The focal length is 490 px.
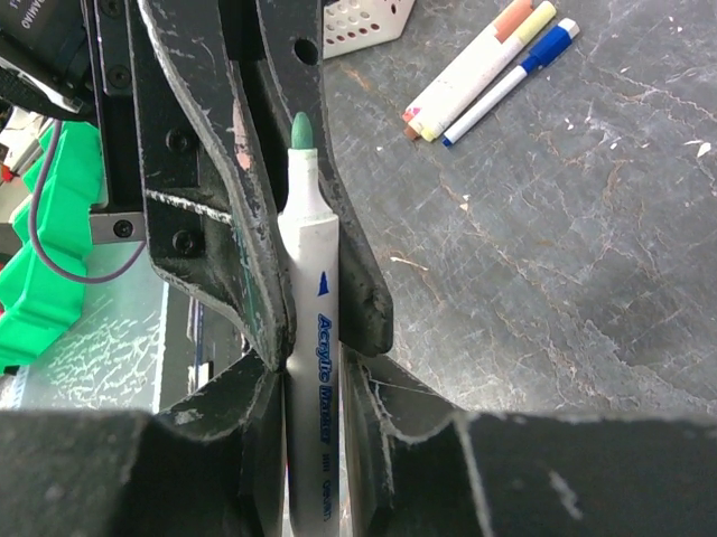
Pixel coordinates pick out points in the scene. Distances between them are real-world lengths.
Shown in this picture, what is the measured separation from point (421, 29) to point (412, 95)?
0.251 ft

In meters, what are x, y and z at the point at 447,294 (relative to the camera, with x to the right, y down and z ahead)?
(0.056, 0.017, 0.311)

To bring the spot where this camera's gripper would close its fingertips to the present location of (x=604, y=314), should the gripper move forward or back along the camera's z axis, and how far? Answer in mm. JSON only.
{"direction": "forward", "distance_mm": 103}

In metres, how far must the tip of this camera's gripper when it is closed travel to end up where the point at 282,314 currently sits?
0.055

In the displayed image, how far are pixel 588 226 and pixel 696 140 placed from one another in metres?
0.065

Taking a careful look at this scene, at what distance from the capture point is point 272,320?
95 mm

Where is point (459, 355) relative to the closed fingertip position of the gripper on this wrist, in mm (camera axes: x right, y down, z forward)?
(72, 34, 141)

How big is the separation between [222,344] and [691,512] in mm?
425

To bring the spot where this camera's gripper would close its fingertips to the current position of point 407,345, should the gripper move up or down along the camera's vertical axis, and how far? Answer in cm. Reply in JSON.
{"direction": "down", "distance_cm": 3.2}

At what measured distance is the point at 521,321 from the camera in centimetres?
27.6

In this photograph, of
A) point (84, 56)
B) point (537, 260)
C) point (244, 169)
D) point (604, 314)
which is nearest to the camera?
point (244, 169)

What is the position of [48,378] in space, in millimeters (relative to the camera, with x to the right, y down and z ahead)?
(-422, 151, 625)

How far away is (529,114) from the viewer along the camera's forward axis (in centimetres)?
33.0

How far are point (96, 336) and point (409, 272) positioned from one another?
0.449 m

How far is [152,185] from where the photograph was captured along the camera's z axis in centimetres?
13.2

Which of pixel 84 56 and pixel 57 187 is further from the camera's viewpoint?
pixel 57 187

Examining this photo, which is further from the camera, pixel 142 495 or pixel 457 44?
pixel 457 44

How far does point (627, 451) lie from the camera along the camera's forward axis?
0.112ft

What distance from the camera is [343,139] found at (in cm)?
44.4

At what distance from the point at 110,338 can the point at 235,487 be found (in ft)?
1.914

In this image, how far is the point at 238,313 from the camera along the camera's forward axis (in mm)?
113

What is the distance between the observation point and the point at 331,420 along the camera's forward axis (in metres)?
0.104

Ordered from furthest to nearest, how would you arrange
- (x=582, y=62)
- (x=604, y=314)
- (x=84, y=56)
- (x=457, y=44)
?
(x=457, y=44), (x=582, y=62), (x=604, y=314), (x=84, y=56)

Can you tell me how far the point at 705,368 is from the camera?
0.219m

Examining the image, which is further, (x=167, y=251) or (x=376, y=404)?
(x=167, y=251)

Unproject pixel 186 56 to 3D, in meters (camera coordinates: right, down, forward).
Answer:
(-0.040, -0.049, 0.110)

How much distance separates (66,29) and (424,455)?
209 mm
